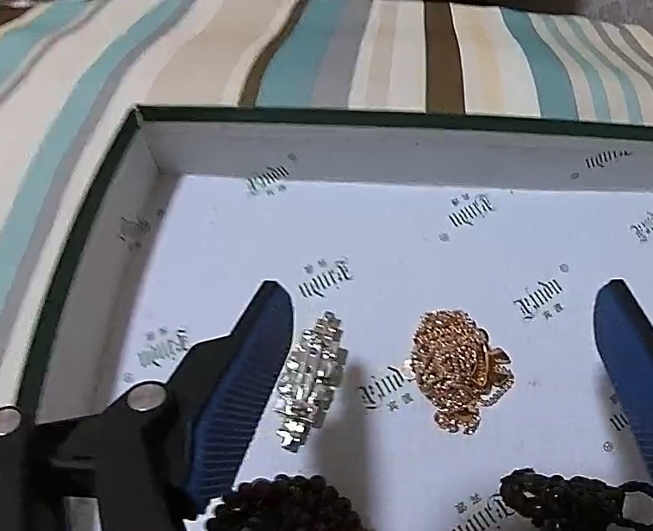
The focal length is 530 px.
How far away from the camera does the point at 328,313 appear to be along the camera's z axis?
17.3 cm

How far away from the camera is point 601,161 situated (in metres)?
0.176

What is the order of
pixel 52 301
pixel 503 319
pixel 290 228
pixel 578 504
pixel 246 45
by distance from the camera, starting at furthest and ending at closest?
1. pixel 246 45
2. pixel 290 228
3. pixel 503 319
4. pixel 52 301
5. pixel 578 504

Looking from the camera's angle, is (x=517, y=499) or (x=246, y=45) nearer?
(x=517, y=499)

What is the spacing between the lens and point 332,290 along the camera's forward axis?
17.7 centimetres

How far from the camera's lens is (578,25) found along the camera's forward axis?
281 mm

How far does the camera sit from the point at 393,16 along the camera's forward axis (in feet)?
0.928

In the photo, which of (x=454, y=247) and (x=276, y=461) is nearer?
(x=276, y=461)

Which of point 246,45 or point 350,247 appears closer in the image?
point 350,247

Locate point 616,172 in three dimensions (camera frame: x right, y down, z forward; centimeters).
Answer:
(11.1, -3.3, 18.0)

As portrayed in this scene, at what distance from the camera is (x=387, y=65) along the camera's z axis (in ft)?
0.761

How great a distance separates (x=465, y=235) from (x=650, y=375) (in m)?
0.109

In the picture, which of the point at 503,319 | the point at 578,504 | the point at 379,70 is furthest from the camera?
the point at 379,70

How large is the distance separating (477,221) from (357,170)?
0.048 m

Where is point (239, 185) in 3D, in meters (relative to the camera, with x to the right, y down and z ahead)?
(-0.034, -0.030, 0.202)

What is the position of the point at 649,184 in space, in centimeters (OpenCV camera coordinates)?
(12.8, -2.9, 18.3)

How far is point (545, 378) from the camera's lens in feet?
0.508

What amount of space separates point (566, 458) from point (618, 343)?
63 millimetres

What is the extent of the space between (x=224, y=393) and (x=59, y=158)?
0.582 ft

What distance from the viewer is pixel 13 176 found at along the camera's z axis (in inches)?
8.39

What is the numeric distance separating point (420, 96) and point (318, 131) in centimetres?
6.2

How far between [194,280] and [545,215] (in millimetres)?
130

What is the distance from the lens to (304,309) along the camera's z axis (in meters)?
0.175
